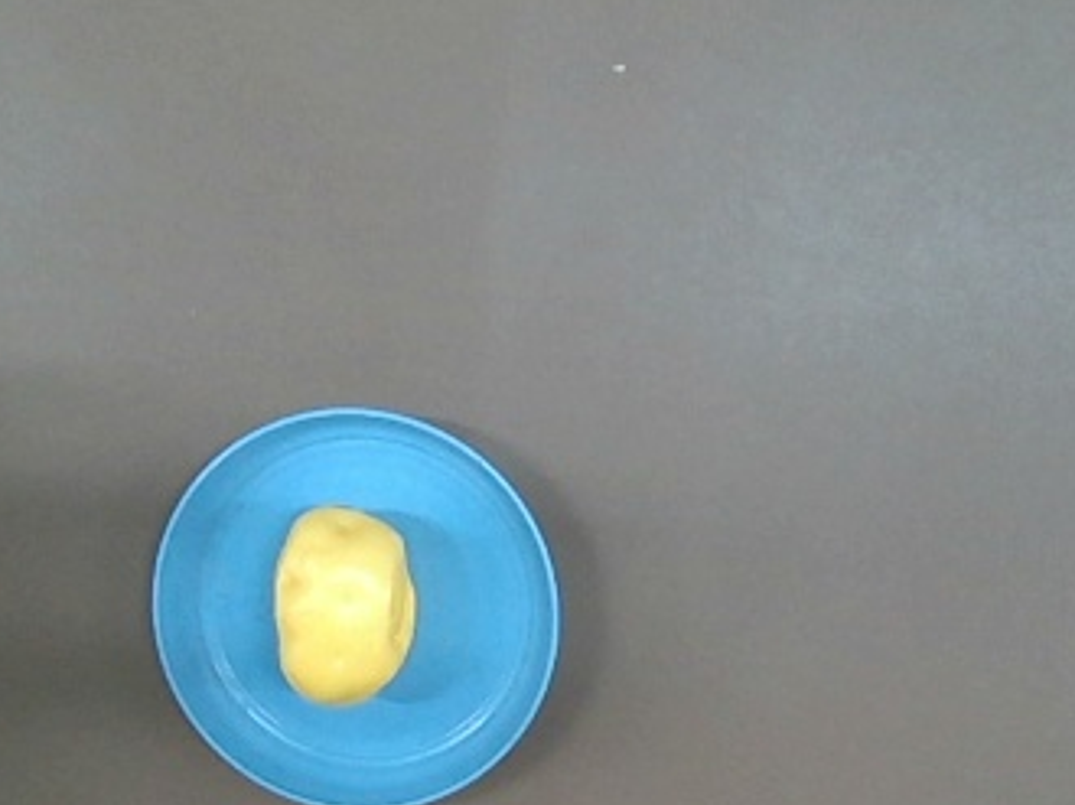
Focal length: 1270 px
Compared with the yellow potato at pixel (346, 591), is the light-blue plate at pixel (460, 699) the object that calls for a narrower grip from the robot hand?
No
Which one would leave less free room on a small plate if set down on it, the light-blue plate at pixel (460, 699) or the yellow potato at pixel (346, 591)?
The light-blue plate
